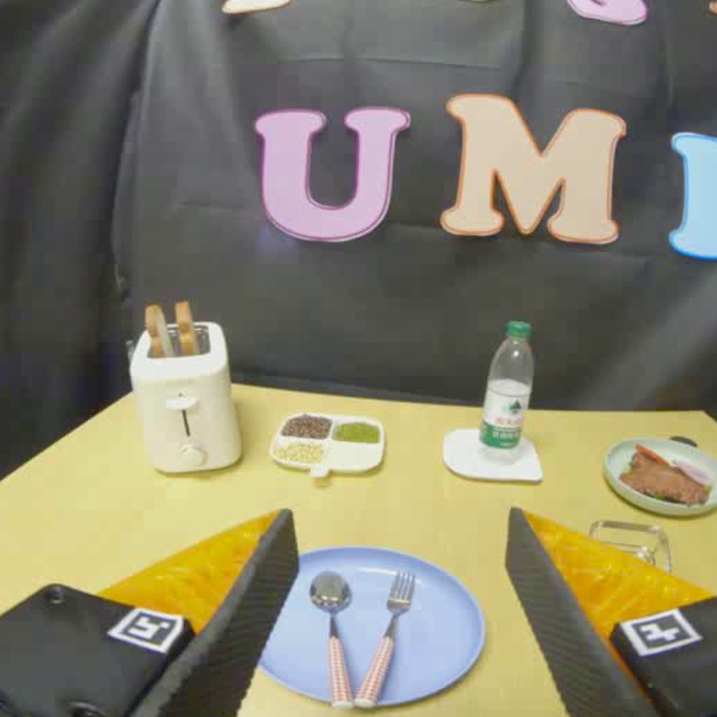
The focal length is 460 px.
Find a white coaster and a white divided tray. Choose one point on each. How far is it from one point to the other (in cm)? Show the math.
White coaster: at (462, 454), depth ≈ 63.1 cm
White divided tray: at (333, 457), depth ≈ 57.9 cm
Difference across the image ≈ 17.6 cm
Depth difference = 63.1 - 57.9 = 5.2 cm
Distance = sqrt(difference across the image^2 + depth difference^2) = sqrt(17.6^2 + 5.2^2) = 18.4 cm
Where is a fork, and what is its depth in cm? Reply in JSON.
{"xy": [401, 579], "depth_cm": 37.0}
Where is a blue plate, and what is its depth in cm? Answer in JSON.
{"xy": [439, 649], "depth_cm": 28.8}
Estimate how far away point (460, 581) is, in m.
0.386
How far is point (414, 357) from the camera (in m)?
0.904
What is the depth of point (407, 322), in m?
0.887
